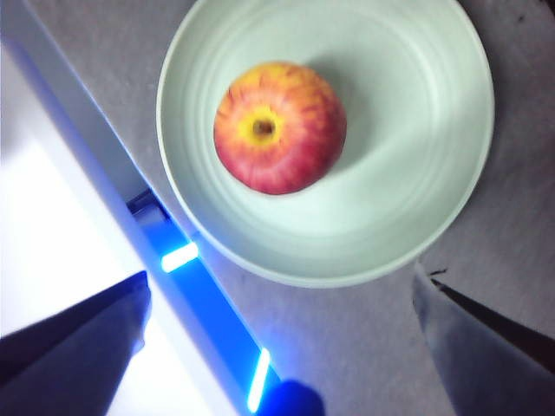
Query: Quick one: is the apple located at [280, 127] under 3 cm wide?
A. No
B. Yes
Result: A
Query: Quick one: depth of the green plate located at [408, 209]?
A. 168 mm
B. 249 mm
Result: B
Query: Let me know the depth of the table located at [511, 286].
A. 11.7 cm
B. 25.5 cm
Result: B
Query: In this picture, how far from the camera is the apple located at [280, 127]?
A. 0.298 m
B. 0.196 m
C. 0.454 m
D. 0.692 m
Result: B
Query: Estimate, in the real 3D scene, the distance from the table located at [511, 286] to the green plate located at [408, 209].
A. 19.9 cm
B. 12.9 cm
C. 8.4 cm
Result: C
